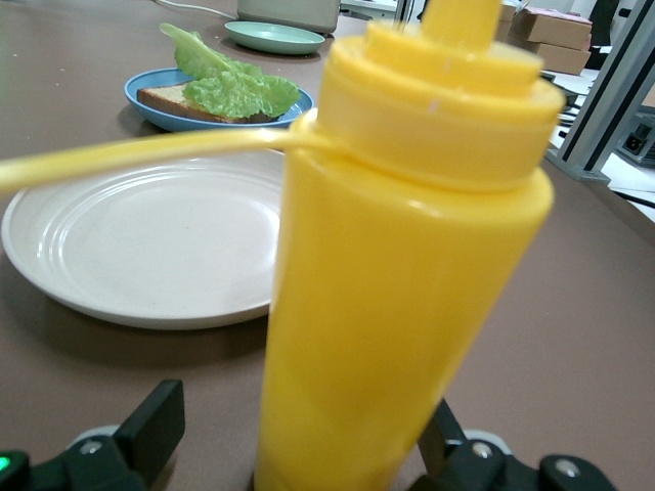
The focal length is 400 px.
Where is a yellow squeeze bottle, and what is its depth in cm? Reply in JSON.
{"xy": [407, 229], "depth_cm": 6.7}
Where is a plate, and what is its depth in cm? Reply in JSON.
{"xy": [167, 246], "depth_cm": 23.6}
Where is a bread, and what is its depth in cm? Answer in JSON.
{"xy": [167, 99], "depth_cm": 38.8}
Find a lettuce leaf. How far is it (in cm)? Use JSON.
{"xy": [230, 87], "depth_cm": 39.7}
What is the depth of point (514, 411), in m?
0.188
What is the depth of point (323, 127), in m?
0.073
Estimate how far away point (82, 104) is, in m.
0.410
